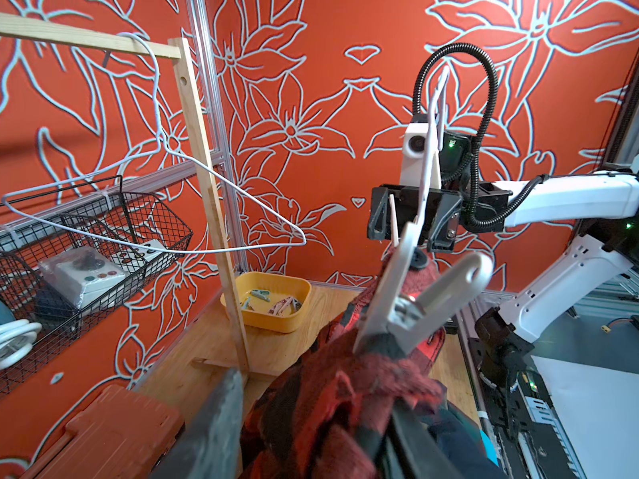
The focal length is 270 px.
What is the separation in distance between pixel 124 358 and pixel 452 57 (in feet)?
3.250

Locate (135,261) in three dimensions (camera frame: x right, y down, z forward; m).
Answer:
(-0.334, 0.036, 0.478)

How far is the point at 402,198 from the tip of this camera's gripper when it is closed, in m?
0.286

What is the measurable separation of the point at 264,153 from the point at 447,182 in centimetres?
60.3

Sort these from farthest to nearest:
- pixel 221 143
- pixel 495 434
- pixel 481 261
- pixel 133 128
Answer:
pixel 221 143 > pixel 133 128 > pixel 495 434 > pixel 481 261

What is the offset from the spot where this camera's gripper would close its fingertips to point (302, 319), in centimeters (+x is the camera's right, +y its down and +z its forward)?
(-4.4, 15.6, 64.4)

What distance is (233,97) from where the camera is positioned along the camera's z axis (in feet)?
2.586

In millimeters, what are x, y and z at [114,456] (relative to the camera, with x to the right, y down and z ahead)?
(-330, 327, 433)

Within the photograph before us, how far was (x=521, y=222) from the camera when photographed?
1.360ft

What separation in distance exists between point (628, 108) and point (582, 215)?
0.387 m

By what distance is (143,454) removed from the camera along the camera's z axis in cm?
43.3

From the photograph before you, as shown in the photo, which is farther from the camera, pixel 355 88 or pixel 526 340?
pixel 355 88

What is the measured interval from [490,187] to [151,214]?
0.697m

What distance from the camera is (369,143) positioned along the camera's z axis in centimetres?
74.8

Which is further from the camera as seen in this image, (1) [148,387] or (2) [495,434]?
(1) [148,387]

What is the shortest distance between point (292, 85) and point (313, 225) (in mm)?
398

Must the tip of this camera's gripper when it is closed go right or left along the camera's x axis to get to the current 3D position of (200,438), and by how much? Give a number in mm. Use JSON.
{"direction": "left", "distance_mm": 25}

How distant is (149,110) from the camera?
0.599 metres

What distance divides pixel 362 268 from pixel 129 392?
26.90 inches

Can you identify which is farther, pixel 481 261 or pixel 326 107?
pixel 326 107

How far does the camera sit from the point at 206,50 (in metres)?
0.729

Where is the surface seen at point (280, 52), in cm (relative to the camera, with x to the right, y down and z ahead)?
(-10.5, -47.1, 70.4)

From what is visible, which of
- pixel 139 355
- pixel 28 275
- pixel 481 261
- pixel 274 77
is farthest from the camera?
pixel 274 77

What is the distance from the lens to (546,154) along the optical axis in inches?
26.12

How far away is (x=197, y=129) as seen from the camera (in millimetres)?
382

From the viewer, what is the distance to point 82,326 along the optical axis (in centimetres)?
37.2

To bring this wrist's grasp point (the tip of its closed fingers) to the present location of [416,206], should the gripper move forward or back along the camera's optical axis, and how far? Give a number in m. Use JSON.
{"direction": "forward", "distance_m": 0.240}
